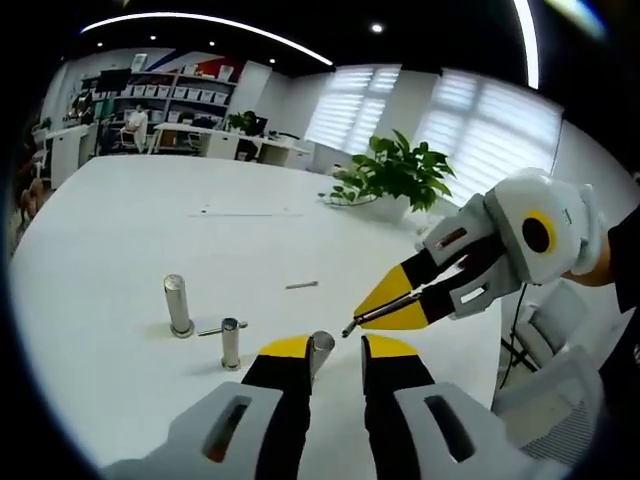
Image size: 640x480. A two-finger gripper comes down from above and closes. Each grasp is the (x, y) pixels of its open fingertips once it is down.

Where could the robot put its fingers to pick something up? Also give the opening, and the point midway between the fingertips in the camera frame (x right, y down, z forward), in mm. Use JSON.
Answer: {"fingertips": [[157, 308], [198, 303]], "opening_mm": 43, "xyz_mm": [-140, 58, 147]}

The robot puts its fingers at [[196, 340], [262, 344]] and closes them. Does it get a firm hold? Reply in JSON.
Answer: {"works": true}

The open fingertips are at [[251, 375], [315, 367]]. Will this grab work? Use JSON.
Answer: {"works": false, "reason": "misses"}

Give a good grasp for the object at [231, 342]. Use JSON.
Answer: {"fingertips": [[208, 343], [250, 347]]}

